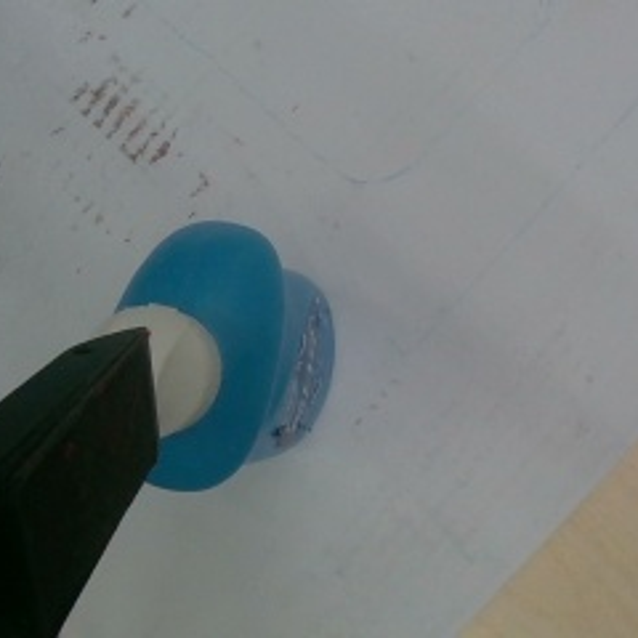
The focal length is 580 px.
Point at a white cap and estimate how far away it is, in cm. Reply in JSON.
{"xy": [182, 344], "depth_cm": 15.2}
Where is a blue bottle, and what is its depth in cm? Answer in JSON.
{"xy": [232, 312], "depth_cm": 17.7}
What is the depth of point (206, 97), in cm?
36.8
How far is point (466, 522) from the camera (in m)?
0.335
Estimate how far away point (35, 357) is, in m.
0.369
